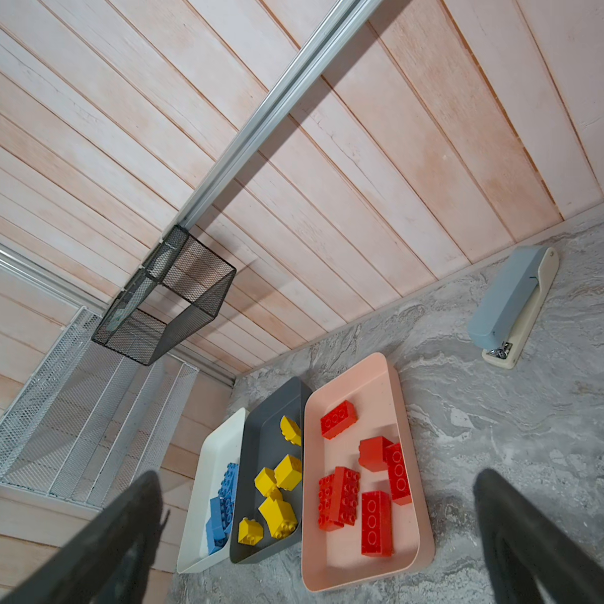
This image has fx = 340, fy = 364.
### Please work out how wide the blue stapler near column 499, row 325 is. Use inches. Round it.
3 in

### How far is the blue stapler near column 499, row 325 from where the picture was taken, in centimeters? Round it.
39 cm

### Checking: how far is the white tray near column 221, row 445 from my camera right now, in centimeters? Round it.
85 cm

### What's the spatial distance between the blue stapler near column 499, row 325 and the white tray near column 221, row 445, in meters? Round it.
0.72 m

